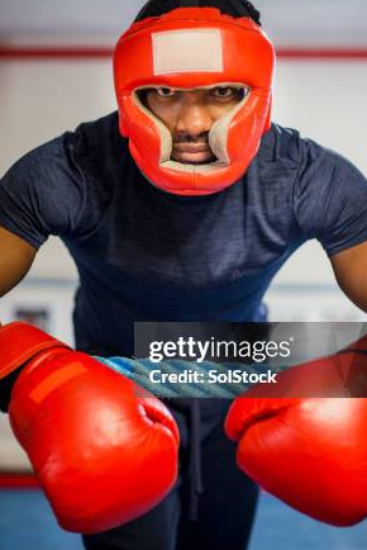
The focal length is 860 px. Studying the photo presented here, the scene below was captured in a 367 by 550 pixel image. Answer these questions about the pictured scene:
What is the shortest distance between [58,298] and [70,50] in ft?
2.77

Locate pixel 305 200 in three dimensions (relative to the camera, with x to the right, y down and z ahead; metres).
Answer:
(0.14, -0.08, 0.96)

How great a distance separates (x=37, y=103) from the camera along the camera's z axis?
9.11ft

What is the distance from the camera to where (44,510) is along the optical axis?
9.45 ft

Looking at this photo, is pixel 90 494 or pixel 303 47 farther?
pixel 303 47

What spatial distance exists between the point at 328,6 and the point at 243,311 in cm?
135

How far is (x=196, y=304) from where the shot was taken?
3.35 ft

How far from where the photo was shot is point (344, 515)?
0.70 m

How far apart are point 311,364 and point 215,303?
314mm

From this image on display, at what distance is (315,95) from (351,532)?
1359 millimetres

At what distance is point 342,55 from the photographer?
2.70 metres

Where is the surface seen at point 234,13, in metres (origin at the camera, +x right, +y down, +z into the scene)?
(0.05, -0.28, 0.91)

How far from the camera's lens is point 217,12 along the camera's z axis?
88 centimetres

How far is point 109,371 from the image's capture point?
72 centimetres

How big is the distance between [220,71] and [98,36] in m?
1.82

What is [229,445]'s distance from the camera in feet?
3.77

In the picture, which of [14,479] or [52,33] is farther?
[14,479]

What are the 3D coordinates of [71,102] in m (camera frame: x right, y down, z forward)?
(-0.36, -0.55, 2.74)

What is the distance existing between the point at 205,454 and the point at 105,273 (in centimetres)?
29

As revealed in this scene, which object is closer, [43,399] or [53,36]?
[43,399]

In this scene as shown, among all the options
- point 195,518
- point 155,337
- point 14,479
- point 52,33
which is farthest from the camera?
point 14,479

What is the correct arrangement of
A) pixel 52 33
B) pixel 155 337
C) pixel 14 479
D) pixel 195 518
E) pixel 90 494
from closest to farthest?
pixel 90 494, pixel 155 337, pixel 195 518, pixel 52 33, pixel 14 479

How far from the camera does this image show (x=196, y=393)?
0.76 m
